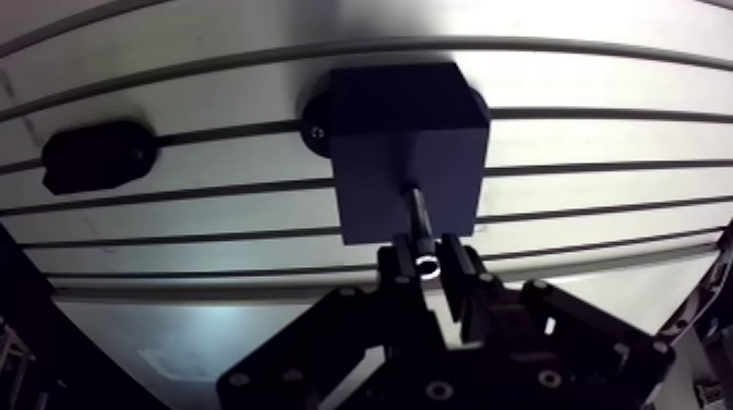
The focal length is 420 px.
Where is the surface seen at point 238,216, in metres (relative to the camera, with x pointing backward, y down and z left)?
(-0.320, 0.006, 0.088)

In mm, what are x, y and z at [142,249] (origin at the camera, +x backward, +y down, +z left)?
(-347, 36, 190)

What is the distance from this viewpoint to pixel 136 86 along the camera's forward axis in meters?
0.236

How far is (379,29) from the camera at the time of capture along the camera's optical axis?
21.7cm

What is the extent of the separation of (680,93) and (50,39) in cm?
44.4

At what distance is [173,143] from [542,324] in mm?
253

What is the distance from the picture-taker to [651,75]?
0.744 feet

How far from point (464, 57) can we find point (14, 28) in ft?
0.965

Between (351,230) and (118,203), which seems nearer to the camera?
(351,230)

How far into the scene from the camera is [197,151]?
275 millimetres

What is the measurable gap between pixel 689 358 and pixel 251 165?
3362 millimetres

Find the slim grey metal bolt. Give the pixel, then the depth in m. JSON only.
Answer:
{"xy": [419, 216], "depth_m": 0.189}

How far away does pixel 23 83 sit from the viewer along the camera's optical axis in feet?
0.727

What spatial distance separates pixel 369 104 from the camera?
0.203 metres

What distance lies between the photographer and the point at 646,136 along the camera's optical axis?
26.4 cm

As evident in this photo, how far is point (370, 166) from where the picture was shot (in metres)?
0.196

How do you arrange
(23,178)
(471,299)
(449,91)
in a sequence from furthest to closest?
(23,178)
(449,91)
(471,299)
